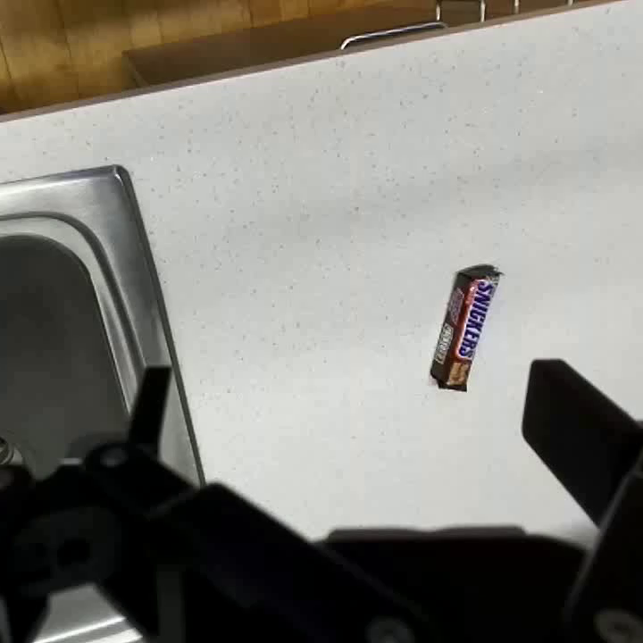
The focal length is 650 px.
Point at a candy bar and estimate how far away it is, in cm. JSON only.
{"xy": [466, 329], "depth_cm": 56.7}
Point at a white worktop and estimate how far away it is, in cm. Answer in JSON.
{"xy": [294, 269], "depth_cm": 53.3}
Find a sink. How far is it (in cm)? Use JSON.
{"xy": [132, 295], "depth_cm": 51.0}
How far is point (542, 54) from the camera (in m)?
0.498
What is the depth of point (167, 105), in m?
0.457
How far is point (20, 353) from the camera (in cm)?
65.3
